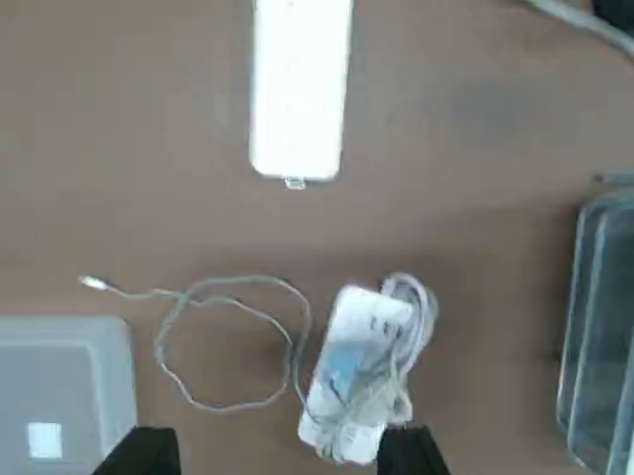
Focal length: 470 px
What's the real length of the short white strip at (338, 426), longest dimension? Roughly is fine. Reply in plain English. Estimated 0.21 m.
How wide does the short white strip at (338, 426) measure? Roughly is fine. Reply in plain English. Close to 0.09 m.
